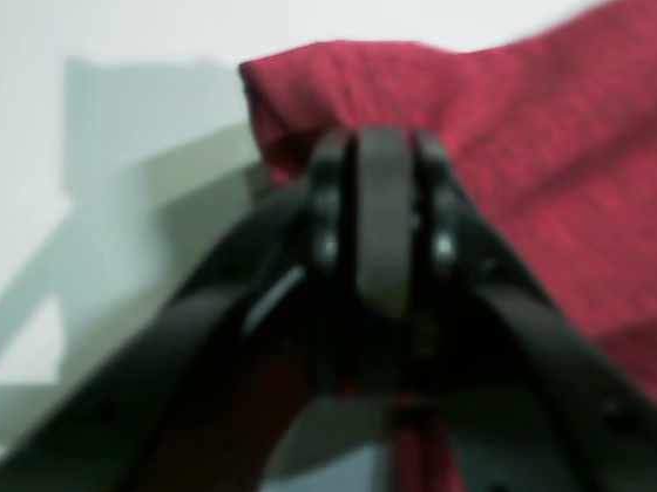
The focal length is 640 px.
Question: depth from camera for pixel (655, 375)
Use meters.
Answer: 0.128 m.

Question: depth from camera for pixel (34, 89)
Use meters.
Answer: 0.151 m.

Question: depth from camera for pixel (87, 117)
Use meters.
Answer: 0.149 m.

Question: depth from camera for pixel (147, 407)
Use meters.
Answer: 0.066 m.

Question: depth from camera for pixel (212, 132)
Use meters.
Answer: 0.146 m.

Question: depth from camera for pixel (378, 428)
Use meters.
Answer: 0.134 m.

